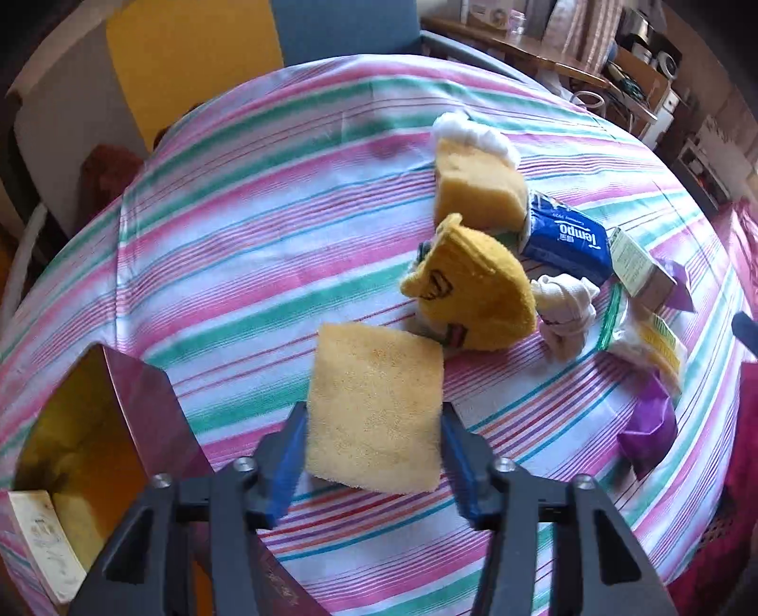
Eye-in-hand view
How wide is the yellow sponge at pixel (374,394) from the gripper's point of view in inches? 2.1 in
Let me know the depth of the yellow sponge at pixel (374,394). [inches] 4.5 in
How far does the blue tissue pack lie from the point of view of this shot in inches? 6.2 in
